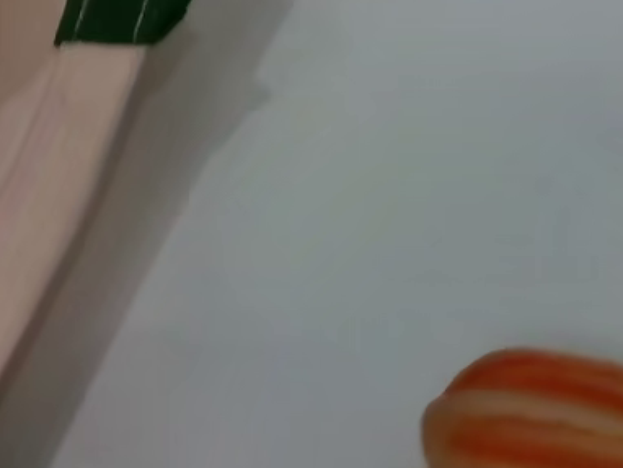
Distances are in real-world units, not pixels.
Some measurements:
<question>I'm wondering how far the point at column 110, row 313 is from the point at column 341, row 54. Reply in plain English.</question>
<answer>The point at column 341, row 54 and the point at column 110, row 313 are 4.3 inches apart.</answer>
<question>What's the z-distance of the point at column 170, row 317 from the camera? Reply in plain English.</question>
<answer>The point at column 170, row 317 has a depth from the camera of 11.9 inches.</answer>
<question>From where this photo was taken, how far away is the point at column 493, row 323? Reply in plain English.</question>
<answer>The camera is separated from the point at column 493, row 323 by 11.0 inches.</answer>
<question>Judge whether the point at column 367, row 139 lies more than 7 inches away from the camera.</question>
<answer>yes</answer>
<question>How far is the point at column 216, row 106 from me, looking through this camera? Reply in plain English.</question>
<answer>The distance from the camera to the point at column 216, row 106 is 12.6 inches.</answer>
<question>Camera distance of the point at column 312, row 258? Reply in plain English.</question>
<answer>From where the picture was taken, the point at column 312, row 258 is about 11.7 inches away.</answer>
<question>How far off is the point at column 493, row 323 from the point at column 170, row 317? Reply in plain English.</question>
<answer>Measured in 3D, the distance from the point at column 170, row 317 to the point at column 493, row 323 is 3.8 inches.</answer>
